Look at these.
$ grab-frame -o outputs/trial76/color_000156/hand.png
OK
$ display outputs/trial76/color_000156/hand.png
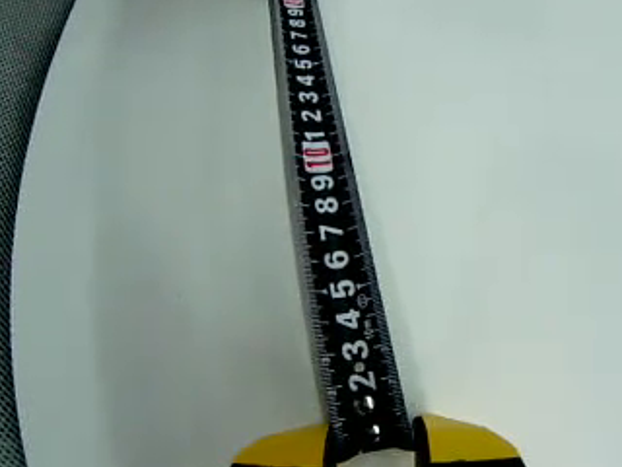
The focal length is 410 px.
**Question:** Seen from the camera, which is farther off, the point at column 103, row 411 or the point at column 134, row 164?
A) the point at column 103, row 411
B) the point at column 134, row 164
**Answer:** B) the point at column 134, row 164

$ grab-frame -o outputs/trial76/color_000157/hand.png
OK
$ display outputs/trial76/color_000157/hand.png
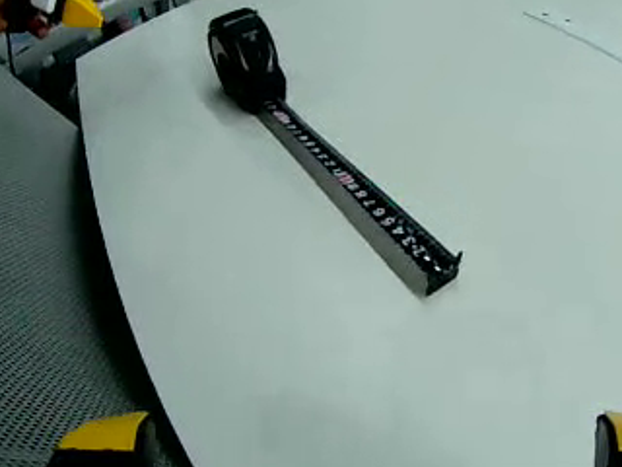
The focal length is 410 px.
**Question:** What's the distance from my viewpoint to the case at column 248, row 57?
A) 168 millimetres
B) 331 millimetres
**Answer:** B) 331 millimetres

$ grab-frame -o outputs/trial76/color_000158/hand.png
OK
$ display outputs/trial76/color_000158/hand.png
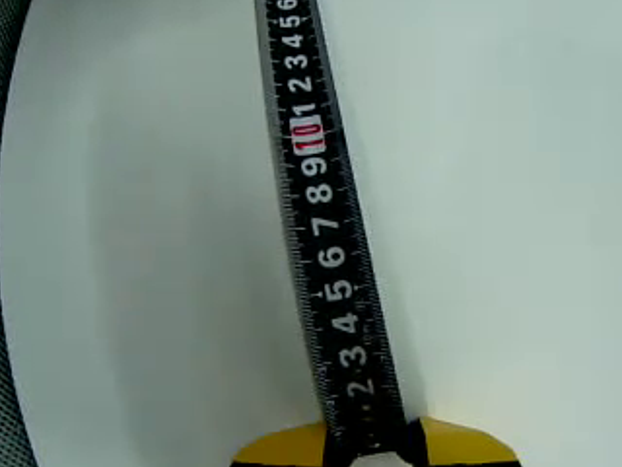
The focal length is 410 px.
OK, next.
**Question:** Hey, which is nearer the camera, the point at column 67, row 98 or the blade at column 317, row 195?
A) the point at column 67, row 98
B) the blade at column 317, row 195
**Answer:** B) the blade at column 317, row 195

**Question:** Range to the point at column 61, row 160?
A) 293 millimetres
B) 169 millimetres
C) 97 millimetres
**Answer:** B) 169 millimetres

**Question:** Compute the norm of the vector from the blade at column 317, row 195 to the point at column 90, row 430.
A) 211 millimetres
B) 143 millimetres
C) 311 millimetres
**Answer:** B) 143 millimetres

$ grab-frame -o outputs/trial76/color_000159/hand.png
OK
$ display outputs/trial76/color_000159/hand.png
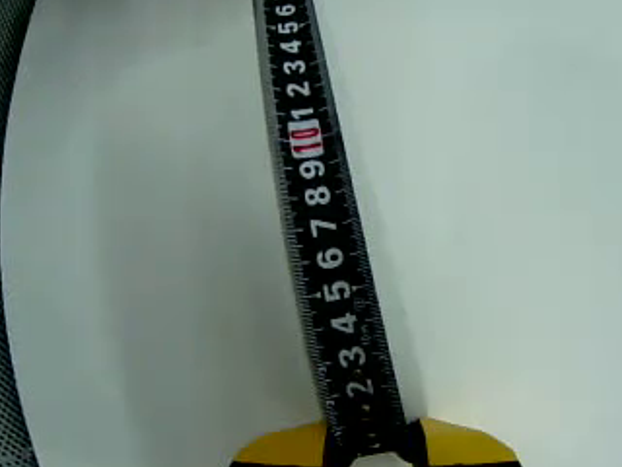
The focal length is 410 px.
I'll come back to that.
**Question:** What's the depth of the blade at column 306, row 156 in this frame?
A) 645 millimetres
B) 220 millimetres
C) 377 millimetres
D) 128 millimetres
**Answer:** D) 128 millimetres

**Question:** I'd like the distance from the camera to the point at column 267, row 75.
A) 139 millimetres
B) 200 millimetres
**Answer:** A) 139 millimetres

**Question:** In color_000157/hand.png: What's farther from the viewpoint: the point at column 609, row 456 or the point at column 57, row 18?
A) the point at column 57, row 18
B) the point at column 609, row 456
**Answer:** A) the point at column 57, row 18

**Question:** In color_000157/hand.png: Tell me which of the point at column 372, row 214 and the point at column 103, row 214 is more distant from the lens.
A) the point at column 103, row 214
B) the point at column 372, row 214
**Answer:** A) the point at column 103, row 214

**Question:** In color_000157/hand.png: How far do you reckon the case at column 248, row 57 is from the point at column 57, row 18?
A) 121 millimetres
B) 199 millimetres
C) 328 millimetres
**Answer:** B) 199 millimetres

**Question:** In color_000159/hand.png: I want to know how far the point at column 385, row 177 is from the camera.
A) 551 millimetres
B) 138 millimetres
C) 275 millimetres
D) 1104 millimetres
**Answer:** B) 138 millimetres

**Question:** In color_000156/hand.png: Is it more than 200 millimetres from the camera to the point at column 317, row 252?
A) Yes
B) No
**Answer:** B) No

